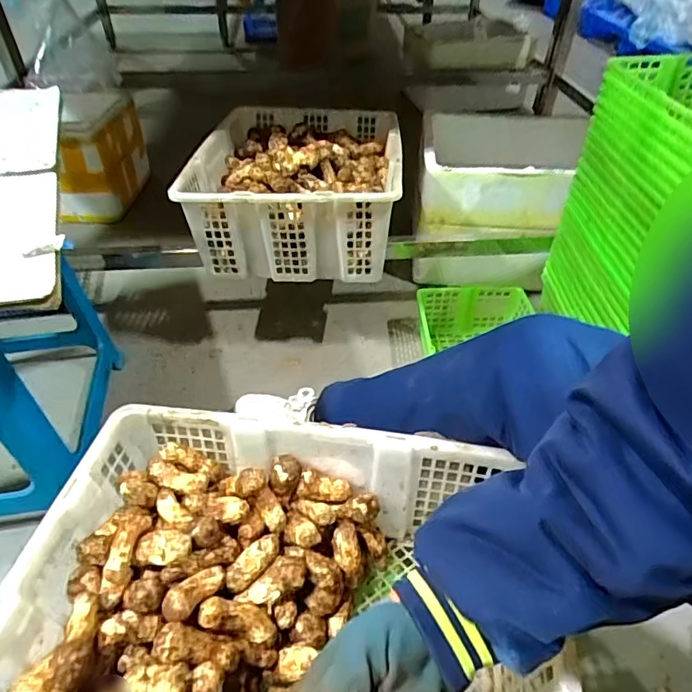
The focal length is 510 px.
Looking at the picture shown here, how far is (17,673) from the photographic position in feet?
1.420

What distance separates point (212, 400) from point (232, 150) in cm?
46.3

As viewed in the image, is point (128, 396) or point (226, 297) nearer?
point (128, 396)

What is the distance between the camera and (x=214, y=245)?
0.791 metres

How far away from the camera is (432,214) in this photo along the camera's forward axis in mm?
1047

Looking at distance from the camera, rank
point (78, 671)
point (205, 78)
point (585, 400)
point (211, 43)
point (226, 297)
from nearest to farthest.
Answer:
point (585, 400) → point (78, 671) → point (226, 297) → point (205, 78) → point (211, 43)

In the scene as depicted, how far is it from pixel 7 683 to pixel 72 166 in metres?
0.970

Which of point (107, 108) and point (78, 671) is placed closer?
point (78, 671)

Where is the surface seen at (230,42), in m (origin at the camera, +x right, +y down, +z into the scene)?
(-0.449, -1.179, 1.985)

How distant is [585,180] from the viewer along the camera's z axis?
33.25 inches

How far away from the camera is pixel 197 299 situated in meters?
1.058

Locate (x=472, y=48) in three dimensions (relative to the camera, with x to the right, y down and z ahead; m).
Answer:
(0.419, -0.986, 1.694)

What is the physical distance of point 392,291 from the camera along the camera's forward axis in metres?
1.153

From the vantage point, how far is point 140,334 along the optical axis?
101.6 cm

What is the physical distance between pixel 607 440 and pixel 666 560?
0.074 metres

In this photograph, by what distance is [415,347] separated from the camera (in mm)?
1027

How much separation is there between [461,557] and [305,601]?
0.281 metres

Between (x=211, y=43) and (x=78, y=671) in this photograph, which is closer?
(x=78, y=671)

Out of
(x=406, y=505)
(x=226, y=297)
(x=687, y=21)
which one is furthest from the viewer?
(x=687, y=21)

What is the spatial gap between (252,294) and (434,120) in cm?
53.8

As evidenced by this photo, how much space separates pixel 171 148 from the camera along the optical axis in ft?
5.367

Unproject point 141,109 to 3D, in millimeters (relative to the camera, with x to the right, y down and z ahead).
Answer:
(-532, -614, 1326)

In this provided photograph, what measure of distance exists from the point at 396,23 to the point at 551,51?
23.46 inches
